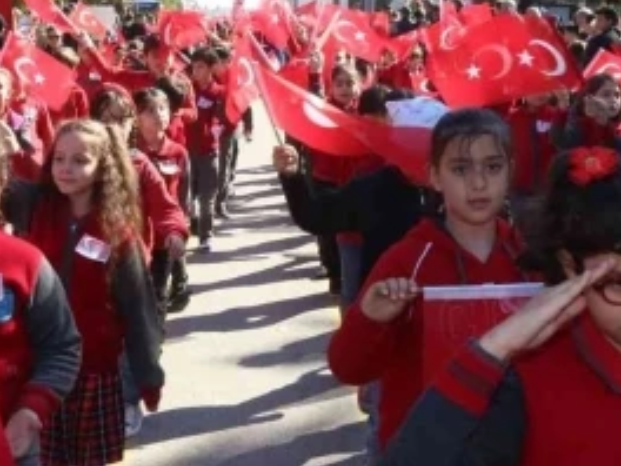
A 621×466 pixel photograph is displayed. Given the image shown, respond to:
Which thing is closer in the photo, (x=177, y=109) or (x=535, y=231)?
(x=535, y=231)

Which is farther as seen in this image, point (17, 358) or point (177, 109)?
point (177, 109)

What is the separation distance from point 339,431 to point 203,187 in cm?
494

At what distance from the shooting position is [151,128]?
7.30m

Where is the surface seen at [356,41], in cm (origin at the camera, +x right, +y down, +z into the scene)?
(37, -158, 1150)

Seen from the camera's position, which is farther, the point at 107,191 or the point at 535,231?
the point at 107,191

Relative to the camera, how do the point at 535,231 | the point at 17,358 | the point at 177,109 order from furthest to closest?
1. the point at 177,109
2. the point at 17,358
3. the point at 535,231

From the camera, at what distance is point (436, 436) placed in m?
2.24

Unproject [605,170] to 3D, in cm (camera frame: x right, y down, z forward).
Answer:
(49, -11, 238)

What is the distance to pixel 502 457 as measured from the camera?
7.60 ft

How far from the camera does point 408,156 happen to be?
4505 mm

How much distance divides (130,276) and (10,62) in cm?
389

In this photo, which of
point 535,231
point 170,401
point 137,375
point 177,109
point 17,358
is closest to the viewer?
point 535,231

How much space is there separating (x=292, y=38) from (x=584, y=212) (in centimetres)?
1470

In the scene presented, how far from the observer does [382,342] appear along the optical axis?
3.43m

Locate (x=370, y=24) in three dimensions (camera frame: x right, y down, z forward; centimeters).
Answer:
(52, -182, 1219)

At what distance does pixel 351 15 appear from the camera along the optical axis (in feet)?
39.4

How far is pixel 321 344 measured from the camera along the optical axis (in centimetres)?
848

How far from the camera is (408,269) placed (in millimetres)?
3622

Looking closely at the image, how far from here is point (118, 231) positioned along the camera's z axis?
470cm

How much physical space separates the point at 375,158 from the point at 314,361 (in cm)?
294

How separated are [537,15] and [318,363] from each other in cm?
244

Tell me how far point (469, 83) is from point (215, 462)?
206 centimetres
